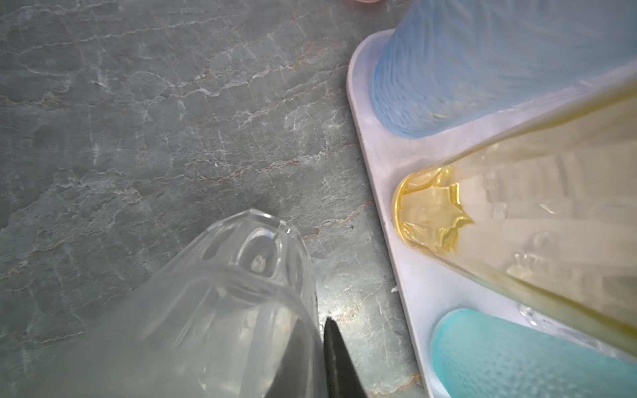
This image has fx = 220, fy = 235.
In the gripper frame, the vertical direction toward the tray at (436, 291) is down.
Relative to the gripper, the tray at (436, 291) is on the right.
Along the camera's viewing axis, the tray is 6.8 inches out.
